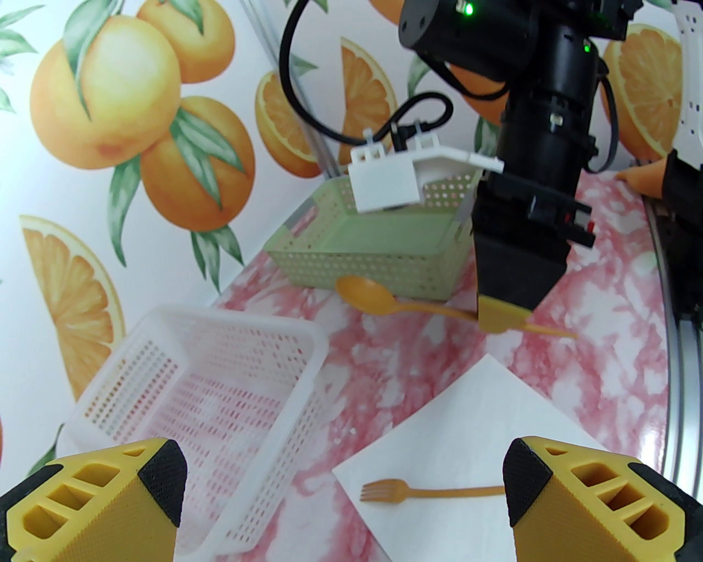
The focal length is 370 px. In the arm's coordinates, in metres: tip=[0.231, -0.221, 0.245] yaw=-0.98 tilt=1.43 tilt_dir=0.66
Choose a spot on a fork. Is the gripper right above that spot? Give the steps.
Fork: pixel (428, 490)
Spot straight below the gripper: (444, 558)
Offset right in the image ≈ -0.005 m
Offset up in the image ≈ 0.068 m
Image right, in the arm's axes = (cos(yaw), sin(yaw)) = (cos(-0.98), sin(-0.98)) = (0.557, -0.830)
Image up, in the arm's axes = (-sin(yaw), cos(yaw)) = (0.830, 0.557)
Move = offset right × image right + offset up × image up = -0.005 × (0.557, -0.830) + 0.068 × (0.830, 0.557) = (0.054, 0.042) m
Target = tip + move = (0.231, -0.221) + (0.054, 0.042) = (0.285, -0.179) m
Distance to move = √(0.054² + 0.042²) = 0.068 m
Lined up (within 0.02 m)? 0.068 ≥ 0.02, so no
